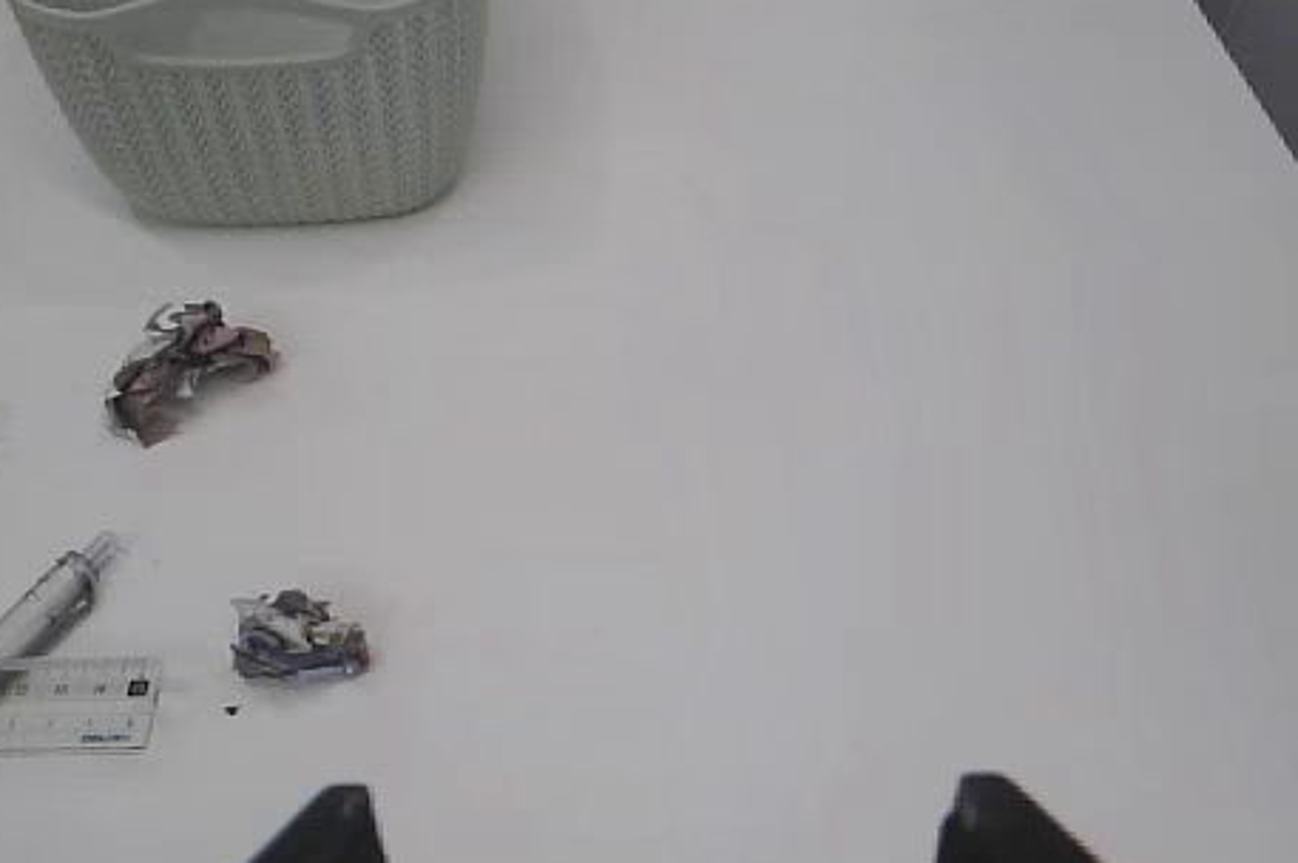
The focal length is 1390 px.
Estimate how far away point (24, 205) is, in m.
0.507
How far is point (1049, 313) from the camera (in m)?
0.489
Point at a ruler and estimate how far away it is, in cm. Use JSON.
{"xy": [58, 702], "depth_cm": 37.7}
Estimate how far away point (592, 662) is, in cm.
39.6
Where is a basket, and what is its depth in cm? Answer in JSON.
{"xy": [254, 58], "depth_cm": 43.5}
